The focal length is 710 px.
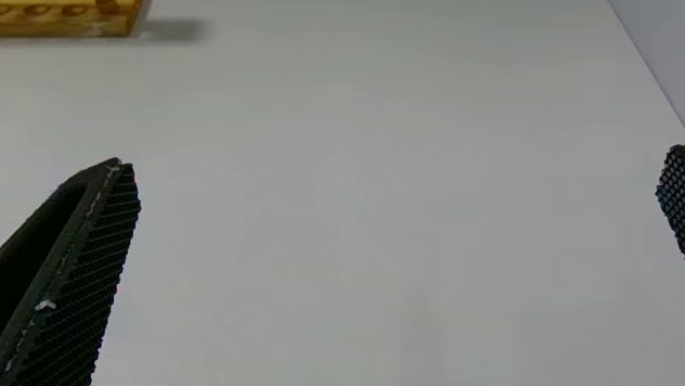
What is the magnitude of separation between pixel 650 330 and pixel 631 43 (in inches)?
12.86

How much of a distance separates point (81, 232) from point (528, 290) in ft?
1.00

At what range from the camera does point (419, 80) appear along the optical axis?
20.99 inches

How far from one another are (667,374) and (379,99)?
266 mm

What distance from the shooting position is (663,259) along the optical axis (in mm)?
398

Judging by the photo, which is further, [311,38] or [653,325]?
[311,38]

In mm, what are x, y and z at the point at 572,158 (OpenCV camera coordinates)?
(153, -23, 469)

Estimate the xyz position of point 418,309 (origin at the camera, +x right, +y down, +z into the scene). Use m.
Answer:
(0.038, 0.057, 0.347)

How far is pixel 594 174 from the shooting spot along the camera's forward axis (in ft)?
1.50

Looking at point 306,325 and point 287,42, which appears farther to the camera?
point 287,42

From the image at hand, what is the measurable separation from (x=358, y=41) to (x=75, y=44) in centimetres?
22.0

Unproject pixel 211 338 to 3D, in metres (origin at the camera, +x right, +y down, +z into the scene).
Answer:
(-0.058, 0.064, 0.311)

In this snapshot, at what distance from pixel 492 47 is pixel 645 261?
247 millimetres

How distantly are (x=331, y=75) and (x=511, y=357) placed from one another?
27.5 cm

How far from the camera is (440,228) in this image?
40.2 cm

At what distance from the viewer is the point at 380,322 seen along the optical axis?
13.27 inches

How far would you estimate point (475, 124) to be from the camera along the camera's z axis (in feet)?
1.61

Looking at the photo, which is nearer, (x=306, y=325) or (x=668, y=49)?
(x=306, y=325)

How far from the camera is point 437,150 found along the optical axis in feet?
1.52

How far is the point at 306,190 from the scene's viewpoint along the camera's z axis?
418 mm

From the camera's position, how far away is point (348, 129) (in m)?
0.47
